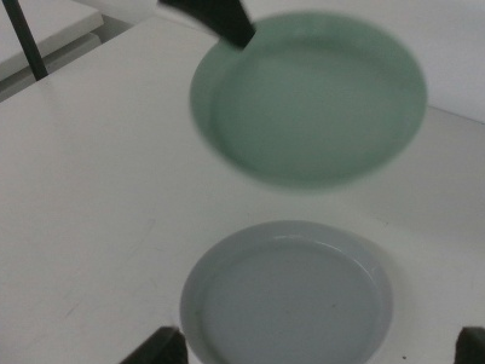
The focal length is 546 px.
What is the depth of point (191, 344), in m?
0.449
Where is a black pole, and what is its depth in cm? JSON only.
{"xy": [25, 35], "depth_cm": 73.2}
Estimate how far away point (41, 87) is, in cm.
76.3
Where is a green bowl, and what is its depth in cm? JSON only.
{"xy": [311, 98], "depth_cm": 42.8}
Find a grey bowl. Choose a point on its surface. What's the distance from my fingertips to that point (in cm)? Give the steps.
Where the fingertips would meet: at (323, 363), depth ≈ 11.9 cm
Grey bowl: at (287, 301), depth ≈ 49.1 cm
Forward = object depth - fingertip depth = 49.1 - 11.9 = 37.2 cm
Right of the fingertips ≈ -1.2 cm
Down from the fingertips ≈ 4.4 cm
Total distance = sqrt(forward^2 + right^2 + down^2) = sqrt(37.2^2 + (-1.2)^2 + 4.4^2) = 37.5 cm
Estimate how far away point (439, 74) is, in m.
0.678
